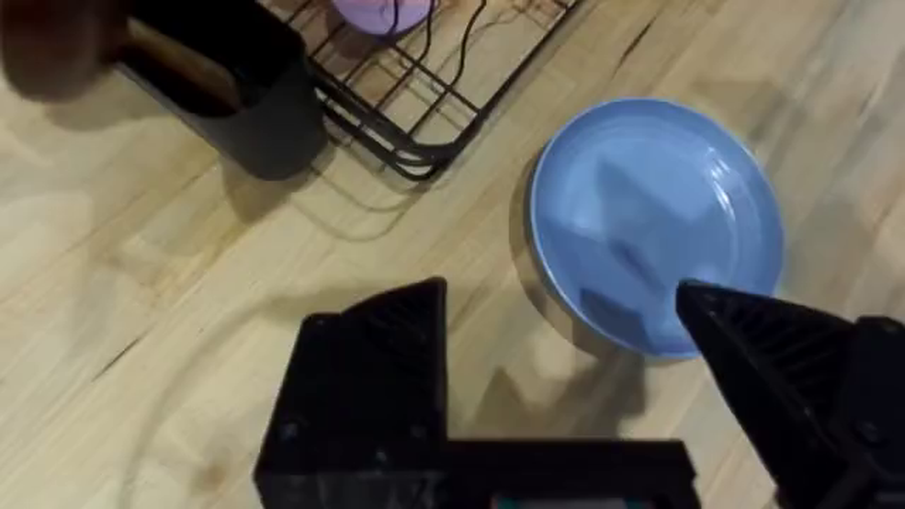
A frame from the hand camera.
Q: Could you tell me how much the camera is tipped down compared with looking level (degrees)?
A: 72
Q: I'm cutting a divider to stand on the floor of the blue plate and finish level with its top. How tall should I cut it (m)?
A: 0.020
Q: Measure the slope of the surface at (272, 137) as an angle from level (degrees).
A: 85
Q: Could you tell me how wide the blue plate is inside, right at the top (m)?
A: 0.165
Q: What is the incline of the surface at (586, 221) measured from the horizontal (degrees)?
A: 3
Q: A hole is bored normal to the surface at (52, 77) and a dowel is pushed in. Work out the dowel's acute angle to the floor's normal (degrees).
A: 72
